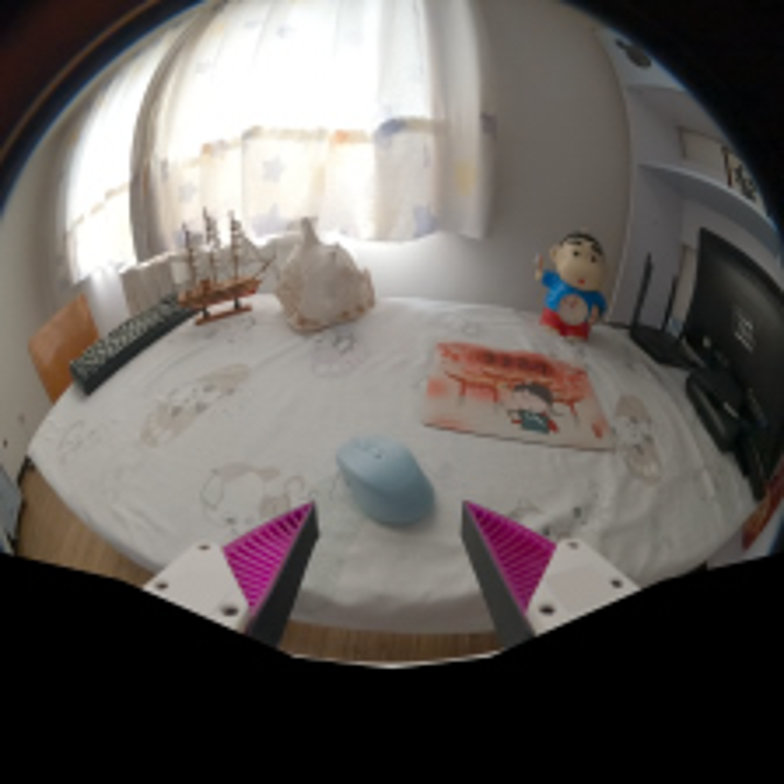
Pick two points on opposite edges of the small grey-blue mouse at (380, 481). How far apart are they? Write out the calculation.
True size ≈ 6.3 cm
Endpoints: (353, 495), (419, 462)
Size in pixels = √((419 - 353)² + (495 - 462)²) = 74 px
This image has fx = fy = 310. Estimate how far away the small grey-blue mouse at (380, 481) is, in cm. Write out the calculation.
Distance from the camera = focal length × true size / size in pixels = 310 × 6.3 / 74 = 26.4 cm
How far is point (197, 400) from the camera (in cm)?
35.3
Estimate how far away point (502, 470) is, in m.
0.29
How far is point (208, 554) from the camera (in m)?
0.08
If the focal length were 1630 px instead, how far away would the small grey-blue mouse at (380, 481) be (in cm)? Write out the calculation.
Distance from the camera = focal length × true size / size in pixels = 1630 × 6.3 / 74 = 138.8 cm
